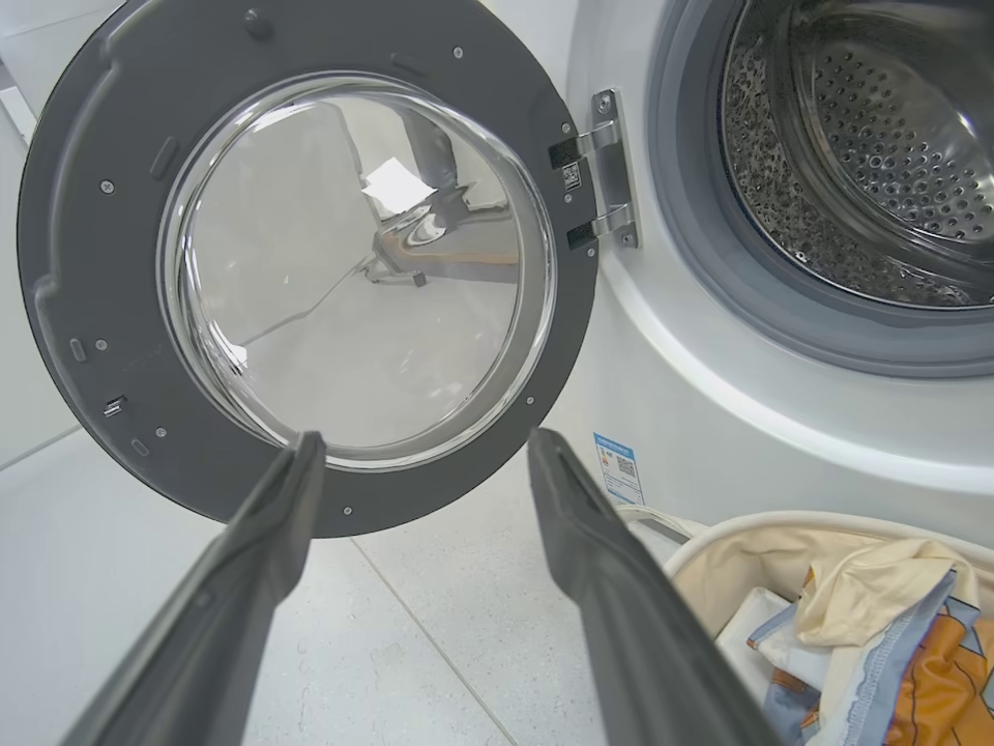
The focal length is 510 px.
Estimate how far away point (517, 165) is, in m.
0.408
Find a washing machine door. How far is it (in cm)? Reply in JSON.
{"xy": [89, 279], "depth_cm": 36.4}
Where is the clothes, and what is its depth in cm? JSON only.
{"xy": [897, 643], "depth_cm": 32.0}
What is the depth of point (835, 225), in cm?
68.8
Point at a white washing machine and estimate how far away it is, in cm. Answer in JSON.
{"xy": [700, 394], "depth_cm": 53.3}
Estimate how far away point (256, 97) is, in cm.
36.4
